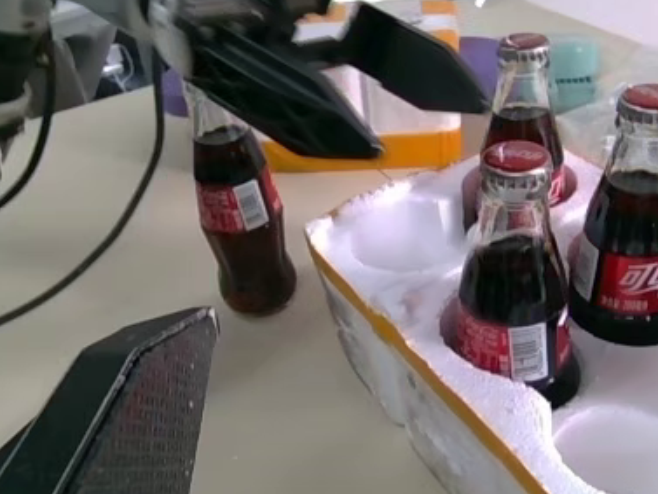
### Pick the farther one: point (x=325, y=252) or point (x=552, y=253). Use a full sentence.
Ranking point (x=325, y=252) and point (x=552, y=253) by depth, the farther comes out as point (x=325, y=252).

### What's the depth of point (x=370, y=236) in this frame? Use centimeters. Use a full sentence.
From the lens, point (x=370, y=236) is about 40.0 cm away.

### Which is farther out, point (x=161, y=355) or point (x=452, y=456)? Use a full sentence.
Of point (x=161, y=355) and point (x=452, y=456), the more distant from the viewpoint is point (x=452, y=456).

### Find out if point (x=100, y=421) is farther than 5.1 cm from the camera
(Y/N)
Y

